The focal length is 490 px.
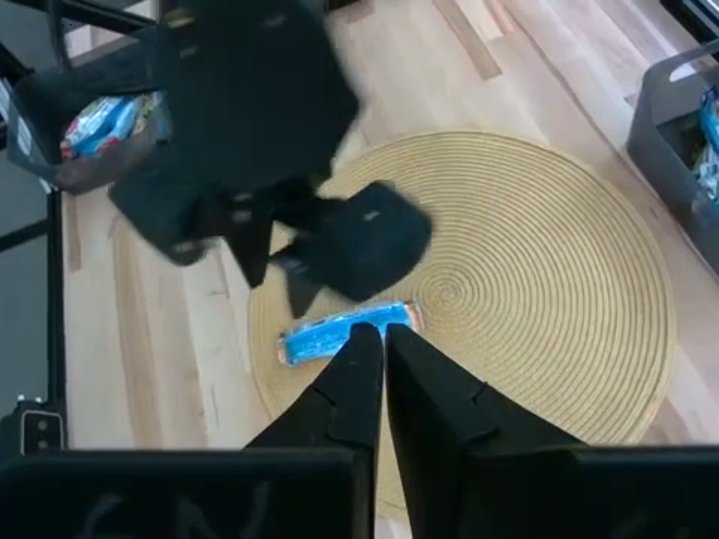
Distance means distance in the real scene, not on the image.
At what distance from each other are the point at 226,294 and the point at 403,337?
416 mm

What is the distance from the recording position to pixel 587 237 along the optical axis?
0.44 meters

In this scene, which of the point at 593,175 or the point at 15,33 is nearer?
the point at 593,175

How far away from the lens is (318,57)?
0.16 metres

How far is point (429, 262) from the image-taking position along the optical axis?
1.502 feet

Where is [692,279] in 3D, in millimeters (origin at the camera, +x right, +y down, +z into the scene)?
(275, 8, 407)

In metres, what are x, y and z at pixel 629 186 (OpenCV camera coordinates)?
(0.247, -0.076, 0.450)

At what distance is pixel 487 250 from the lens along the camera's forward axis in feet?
1.48

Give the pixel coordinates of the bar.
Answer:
(340, 333)

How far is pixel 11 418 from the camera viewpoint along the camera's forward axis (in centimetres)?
41.9

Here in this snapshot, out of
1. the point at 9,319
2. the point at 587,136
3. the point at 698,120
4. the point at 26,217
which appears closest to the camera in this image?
the point at 698,120

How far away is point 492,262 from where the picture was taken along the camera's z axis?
1.464 ft

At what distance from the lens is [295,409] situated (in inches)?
2.63

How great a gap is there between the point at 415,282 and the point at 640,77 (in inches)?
12.35

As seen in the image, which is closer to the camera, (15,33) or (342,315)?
(342,315)

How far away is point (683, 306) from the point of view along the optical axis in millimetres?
401

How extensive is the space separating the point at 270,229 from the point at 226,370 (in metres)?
0.18

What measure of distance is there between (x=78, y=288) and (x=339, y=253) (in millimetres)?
423
